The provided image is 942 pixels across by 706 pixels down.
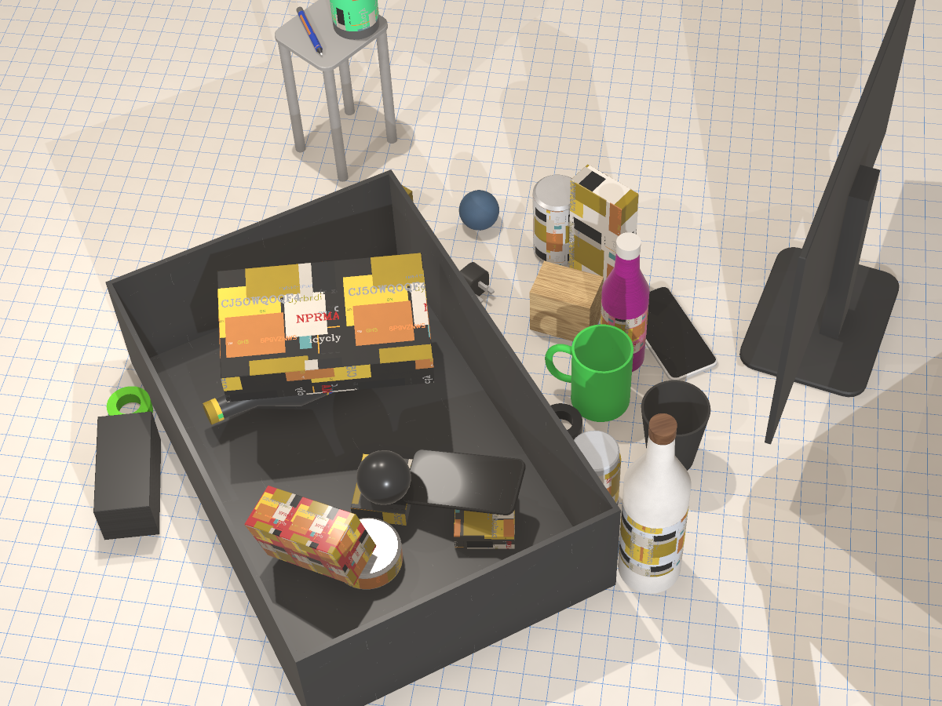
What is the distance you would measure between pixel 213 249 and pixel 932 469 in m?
0.953

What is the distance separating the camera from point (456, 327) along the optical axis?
2.219m

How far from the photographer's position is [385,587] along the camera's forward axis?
2.043m

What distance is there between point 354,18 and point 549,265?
425mm

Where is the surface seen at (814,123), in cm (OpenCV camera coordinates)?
(50.6, -33.8, 249.1)

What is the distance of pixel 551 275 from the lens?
222.9 cm

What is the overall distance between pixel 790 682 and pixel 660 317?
0.546m

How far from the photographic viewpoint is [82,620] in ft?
6.672

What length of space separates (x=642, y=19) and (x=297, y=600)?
1.125 meters

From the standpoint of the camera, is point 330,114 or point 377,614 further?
point 330,114

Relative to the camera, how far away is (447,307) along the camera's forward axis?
7.295ft

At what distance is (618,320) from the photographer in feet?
7.019

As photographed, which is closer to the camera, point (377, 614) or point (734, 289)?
point (377, 614)

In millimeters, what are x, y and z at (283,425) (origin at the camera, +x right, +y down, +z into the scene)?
(-243, 94, 2192)

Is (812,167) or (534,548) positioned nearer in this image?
(534,548)

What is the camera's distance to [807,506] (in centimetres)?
209.5

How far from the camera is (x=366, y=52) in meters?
2.616
